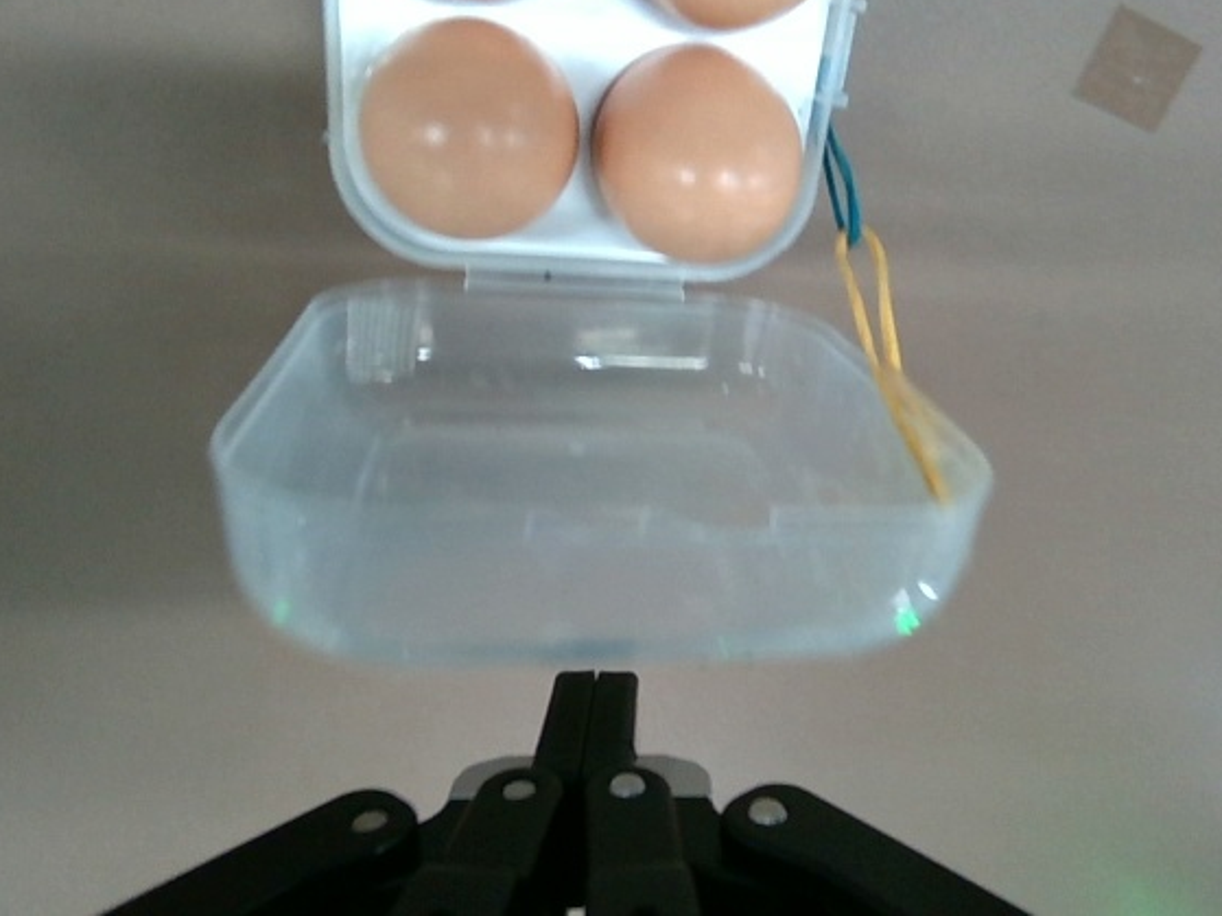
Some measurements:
Question: Before I do anything, I need to know how wide one of the eggs is.
Answer: 1.6 inches

